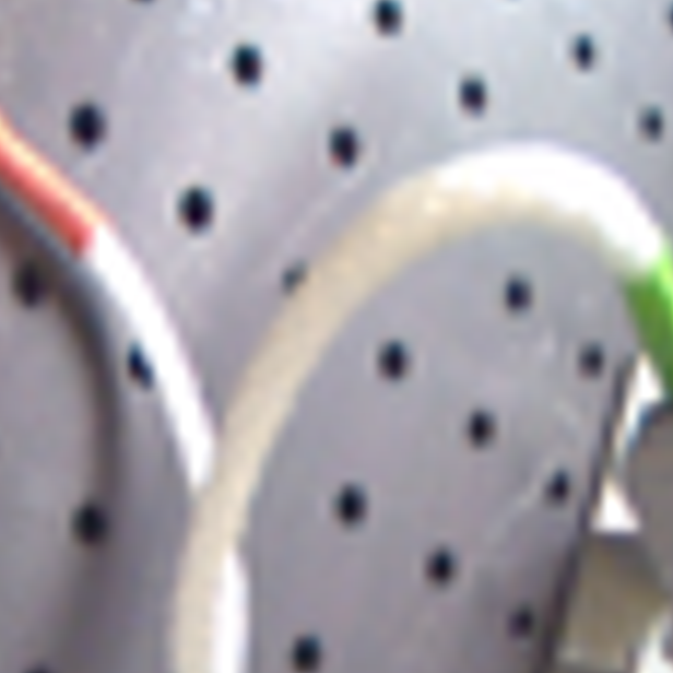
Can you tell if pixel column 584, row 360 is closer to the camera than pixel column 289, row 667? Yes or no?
no
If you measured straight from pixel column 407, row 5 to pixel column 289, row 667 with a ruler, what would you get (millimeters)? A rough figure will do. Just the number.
107
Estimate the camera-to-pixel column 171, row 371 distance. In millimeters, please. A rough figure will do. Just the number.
223
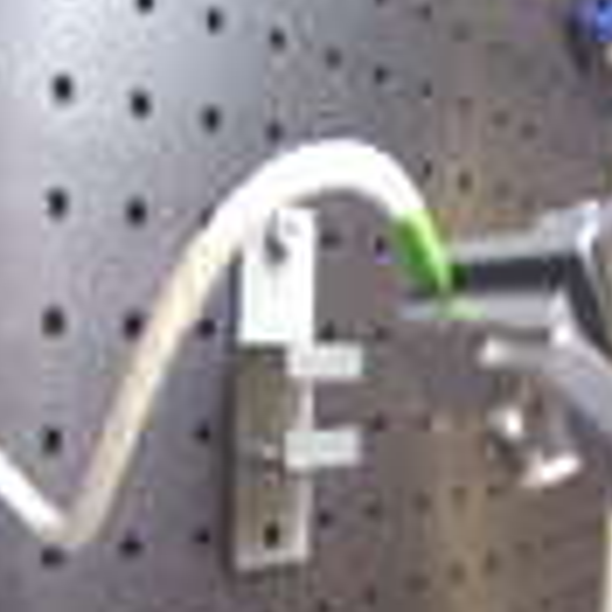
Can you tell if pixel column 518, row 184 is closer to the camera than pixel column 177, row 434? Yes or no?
no
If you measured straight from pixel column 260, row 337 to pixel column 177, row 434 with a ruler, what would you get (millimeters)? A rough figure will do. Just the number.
36
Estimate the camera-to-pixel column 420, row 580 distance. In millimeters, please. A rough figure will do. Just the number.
286
